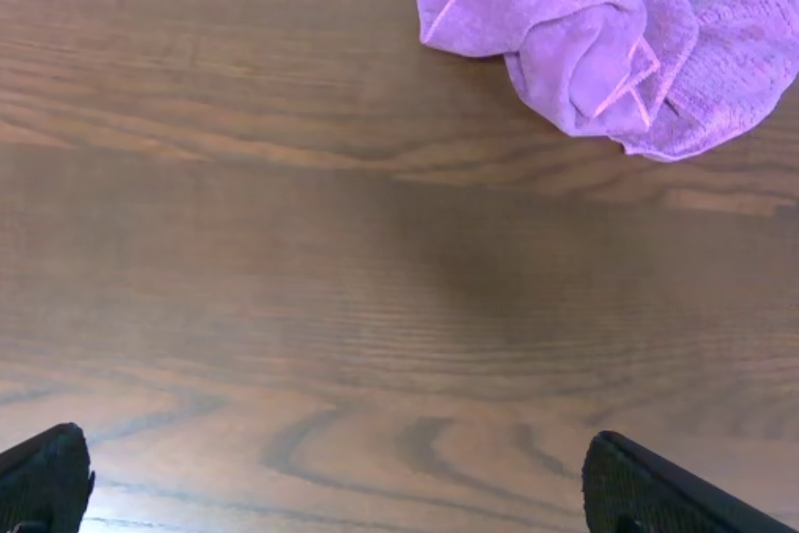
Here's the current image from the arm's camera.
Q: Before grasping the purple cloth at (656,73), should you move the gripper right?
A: yes
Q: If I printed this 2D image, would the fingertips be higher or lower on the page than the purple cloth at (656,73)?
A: lower
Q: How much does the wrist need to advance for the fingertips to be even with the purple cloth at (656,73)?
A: around 36.4 centimetres
